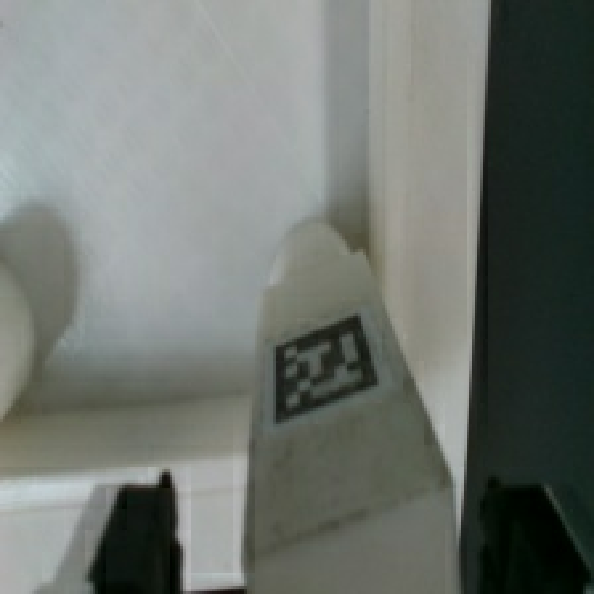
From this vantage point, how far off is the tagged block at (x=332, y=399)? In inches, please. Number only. 3.1
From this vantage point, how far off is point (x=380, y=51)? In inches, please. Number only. 4.8
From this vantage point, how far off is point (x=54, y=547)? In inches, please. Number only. 5.5
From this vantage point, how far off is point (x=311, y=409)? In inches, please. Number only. 3.1
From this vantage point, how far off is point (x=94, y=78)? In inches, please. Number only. 5.3
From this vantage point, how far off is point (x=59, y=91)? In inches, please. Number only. 5.3
